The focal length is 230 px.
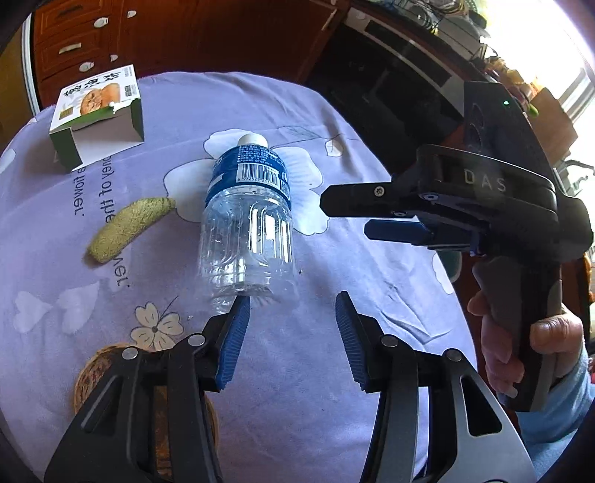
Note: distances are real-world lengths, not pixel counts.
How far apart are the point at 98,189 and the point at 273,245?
179 millimetres

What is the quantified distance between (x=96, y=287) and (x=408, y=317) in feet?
0.985

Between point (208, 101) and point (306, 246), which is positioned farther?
point (208, 101)

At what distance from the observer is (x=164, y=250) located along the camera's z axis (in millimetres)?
162

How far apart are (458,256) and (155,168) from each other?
592 mm

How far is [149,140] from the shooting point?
0.650ft

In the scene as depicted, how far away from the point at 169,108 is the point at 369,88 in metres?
0.695

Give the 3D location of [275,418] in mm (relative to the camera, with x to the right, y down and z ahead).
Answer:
(-11, 134, 135)

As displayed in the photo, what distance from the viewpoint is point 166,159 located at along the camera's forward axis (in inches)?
7.69

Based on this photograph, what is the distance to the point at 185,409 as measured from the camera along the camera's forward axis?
43 mm

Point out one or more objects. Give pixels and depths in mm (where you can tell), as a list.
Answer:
- plastic bottle (249, 219): 123 mm
- banana peel (128, 229): 146 mm
- purple tablecloth (372, 282): 223 mm
- open green carton (97, 115)

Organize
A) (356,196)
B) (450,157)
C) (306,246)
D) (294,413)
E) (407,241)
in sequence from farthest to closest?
(306,246) > (407,241) > (294,413) > (356,196) > (450,157)

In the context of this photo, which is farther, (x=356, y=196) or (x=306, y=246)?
(x=306, y=246)

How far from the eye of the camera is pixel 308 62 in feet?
2.540

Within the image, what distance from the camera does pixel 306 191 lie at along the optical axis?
243 mm

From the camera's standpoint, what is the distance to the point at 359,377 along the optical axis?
6.9 centimetres

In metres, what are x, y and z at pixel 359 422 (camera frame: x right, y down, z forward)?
(0.062, 0.163, 0.152)

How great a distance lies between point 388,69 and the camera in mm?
539
